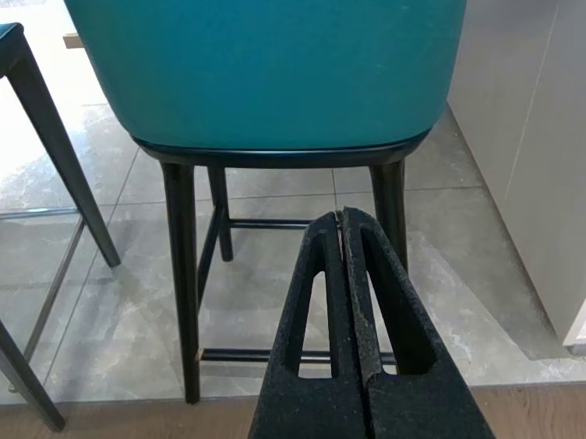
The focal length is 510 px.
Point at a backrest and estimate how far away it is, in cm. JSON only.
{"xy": [255, 54], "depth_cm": 45.0}
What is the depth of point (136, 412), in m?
0.94
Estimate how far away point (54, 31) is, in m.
2.42
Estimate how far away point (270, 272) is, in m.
1.18
